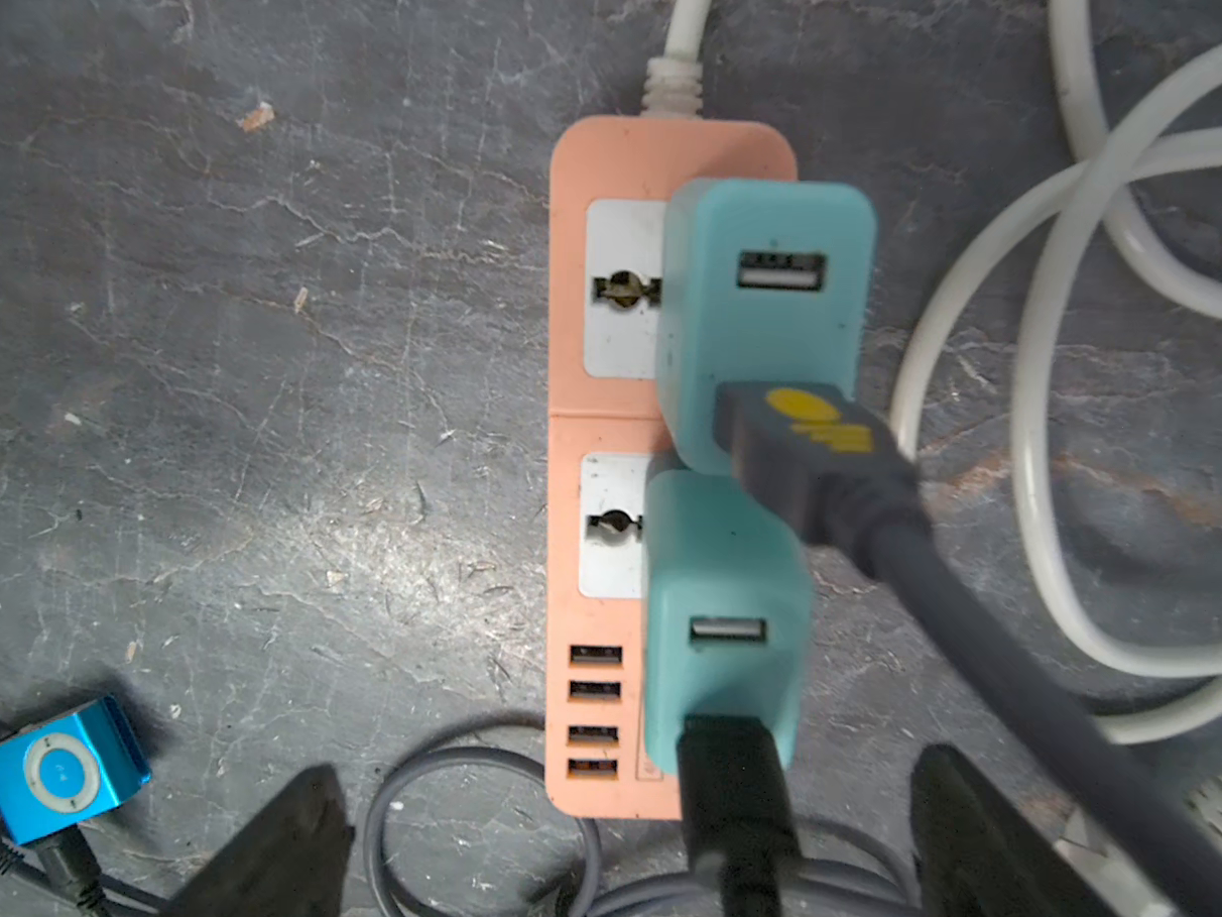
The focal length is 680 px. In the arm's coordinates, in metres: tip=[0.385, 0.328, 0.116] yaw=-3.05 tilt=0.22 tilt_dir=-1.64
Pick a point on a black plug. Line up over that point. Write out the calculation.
Black plug: at (742, 842)
Where the gripper would land: (610, 595)
Error right in the image ≈ 0.017 m
Error up in the image ≈ -0.002 m
Image right, in the arm's axes = (cos(yaw), sin(yaw)) = (cos(-3.05), sin(-3.05)) = (-0.996, -0.091)
Image up, in the arm's axes = (-sin(yaw), cos(yaw)) = (0.091, -0.996)
Move = error right × image right + error up × image up = 0.017 × (-0.996, -0.091) + (-0.002) × (0.091, -0.996) = (-0.017, 0.000) m
Goal = tip + move = (0.385, 0.328) + (-0.017, 0.000) = (0.368, 0.328) m
Length of the move = √((-0.017)² + 0.000²) = 0.017 m
Lined up before moving (within 0.02 m)? 0.017 < 0.02, so yes
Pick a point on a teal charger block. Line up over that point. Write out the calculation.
Teal charger block: at (728, 582)
Where the gripper would land: (610, 595)
Error right in the image ≈ 0.017 m
Error up in the image ≈ 0.027 m
Image right, in the arm's axes = (cos(yaw), sin(yaw)) = (cos(-3.05), sin(-3.05)) = (-0.996, -0.091)
Image up, in the arm's axes = (-sin(yaw), cos(yaw)) = (0.091, -0.996)
Move = error right × image right + error up × image up = 0.017 × (-0.996, -0.091) + 0.027 × (0.091, -0.996) = (-0.014, -0.028) m
Goal = tip + move = (0.385, 0.328) + (-0.014, -0.028) = (0.371, 0.300) m
Length of the move = √((-0.014)² + (-0.028)²) = 0.031 m
Lined up before moving (within 0.02 m)? 0.031 ≥ 0.02, so no
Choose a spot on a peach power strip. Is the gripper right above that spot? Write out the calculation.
Peach power strip: at (621, 161)
Where the gripper would land: (610, 595)
Error right in the image ≈ 0.001 m
Error up in the image ≈ 0.089 m
Image right, in the arm's axes = (cos(yaw), sin(yaw)) = (cos(-3.05), sin(-3.05)) = (-0.996, -0.091)
Image up, in the arm's axes = (-sin(yaw), cos(yaw)) = (0.091, -0.996)
Move = error right × image right + error up × image up = 0.001 × (-0.996, -0.091) + 0.089 × (0.091, -0.996) = (0.007, -0.089) m
Goal = tip + move = (0.385, 0.328) + (0.007, -0.089) = (0.392, 0.239) m
Length of the move = √(0.007² + (-0.089)²) = 0.089 m
Lined up (within 0.02 m)? 0.089 ≥ 0.02, so no
